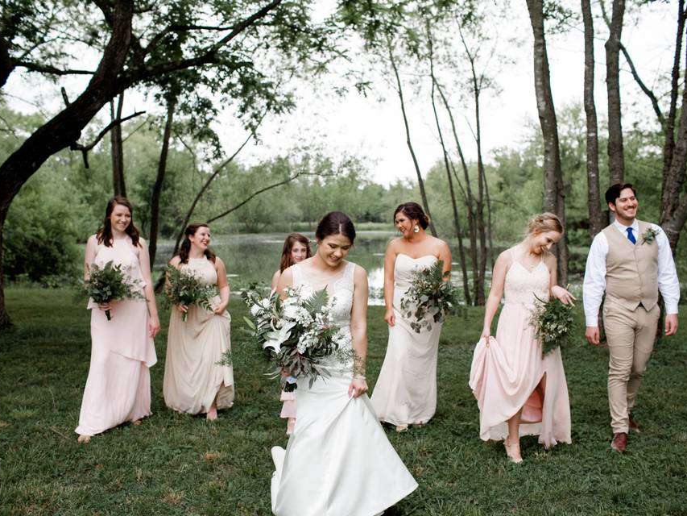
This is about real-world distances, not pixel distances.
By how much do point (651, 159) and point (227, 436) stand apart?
26.4 metres

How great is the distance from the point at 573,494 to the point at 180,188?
2775 cm

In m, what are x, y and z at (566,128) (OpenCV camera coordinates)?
(13.52, -7.83, 37.30)

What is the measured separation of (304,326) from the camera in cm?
409

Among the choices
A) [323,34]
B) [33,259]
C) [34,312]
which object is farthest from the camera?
[33,259]

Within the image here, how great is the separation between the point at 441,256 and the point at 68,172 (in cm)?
4687

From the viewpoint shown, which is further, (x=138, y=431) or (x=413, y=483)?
(x=138, y=431)

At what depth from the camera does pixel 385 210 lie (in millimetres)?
54958

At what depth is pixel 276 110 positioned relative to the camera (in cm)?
1550

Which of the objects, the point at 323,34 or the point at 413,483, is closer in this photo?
the point at 413,483

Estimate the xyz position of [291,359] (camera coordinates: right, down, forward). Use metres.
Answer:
(-0.35, 0.68, 4.11)

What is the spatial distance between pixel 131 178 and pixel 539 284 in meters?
40.5

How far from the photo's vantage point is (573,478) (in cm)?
521

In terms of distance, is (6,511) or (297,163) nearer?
(6,511)

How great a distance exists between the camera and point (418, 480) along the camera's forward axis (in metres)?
5.25

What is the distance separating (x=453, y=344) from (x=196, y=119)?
30.8 feet

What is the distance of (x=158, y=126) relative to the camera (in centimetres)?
1909

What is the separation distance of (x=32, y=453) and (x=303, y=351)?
3.40 meters

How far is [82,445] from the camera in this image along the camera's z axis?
6.07m

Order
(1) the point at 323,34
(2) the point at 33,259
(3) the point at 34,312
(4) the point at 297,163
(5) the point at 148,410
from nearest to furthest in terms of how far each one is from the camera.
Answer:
(5) the point at 148,410 → (1) the point at 323,34 → (3) the point at 34,312 → (4) the point at 297,163 → (2) the point at 33,259

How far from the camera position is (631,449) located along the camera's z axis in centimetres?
595

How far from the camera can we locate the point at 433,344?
23.1 feet

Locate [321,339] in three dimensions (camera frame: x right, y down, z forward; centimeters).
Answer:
(-14, 54, 406)
